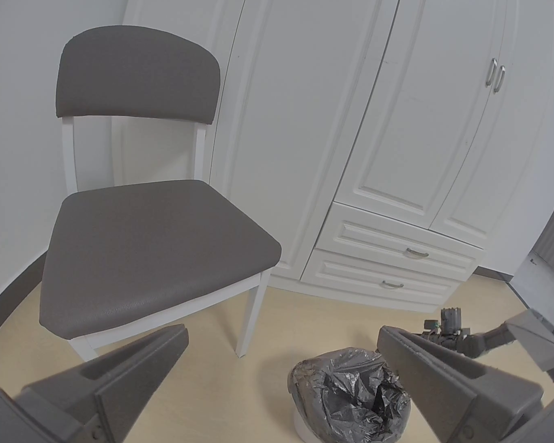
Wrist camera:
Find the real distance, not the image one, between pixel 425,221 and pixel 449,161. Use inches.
8.9
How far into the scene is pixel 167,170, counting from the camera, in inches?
25.3
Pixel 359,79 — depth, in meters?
0.486
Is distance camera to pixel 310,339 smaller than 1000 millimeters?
Yes
